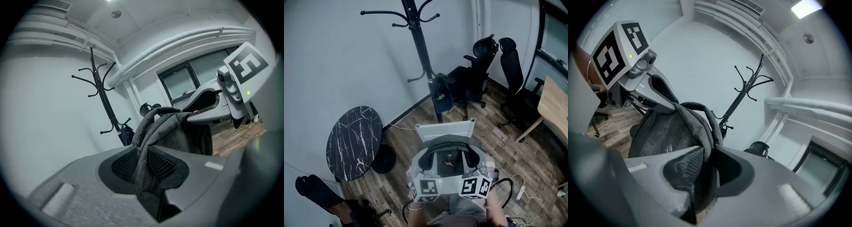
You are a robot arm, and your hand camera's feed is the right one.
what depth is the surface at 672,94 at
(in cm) About 15.2 cm from the camera.
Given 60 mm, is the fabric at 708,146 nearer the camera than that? nope
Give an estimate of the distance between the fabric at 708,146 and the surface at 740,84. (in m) It's about 1.470 m.
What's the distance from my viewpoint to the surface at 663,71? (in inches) About 41.4 in from the camera.
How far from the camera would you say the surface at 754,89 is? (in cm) Its depth is about 131.8 cm.
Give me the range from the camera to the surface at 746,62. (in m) 1.176 m from the camera.
